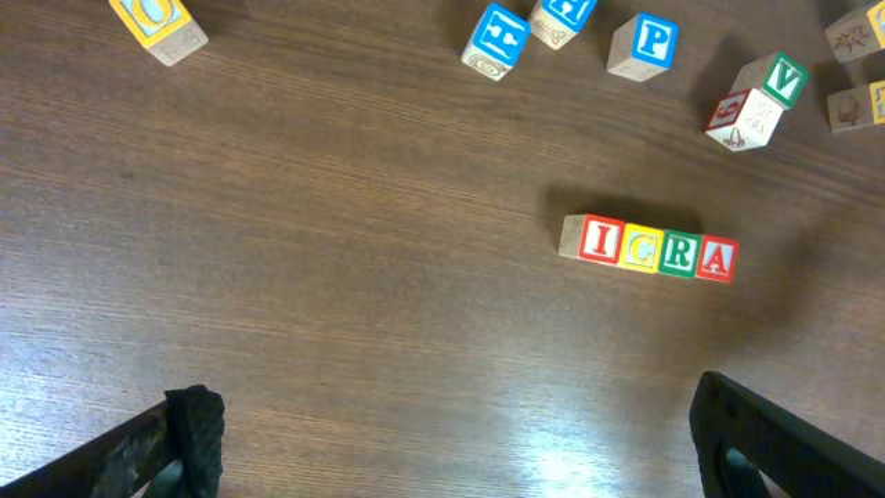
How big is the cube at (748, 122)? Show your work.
Actual span ≈ 4.0 cm
Edges: (718, 107), (771, 134)
Span in pixels = sqrt((771 - 718)^2 + (134 - 107)^2) = 59 px
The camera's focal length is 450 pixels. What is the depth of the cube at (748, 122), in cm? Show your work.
Depth = focal length * actual span / span in pixels = 450 * 4.0 / 59 = 30.5 cm
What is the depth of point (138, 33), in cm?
23.9
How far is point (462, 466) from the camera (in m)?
0.32
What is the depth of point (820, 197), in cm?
36.5
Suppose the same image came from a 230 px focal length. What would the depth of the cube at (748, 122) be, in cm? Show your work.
Depth = focal length * actual span / span in pixels = 230 * 4.0 / 59 = 15.6 cm
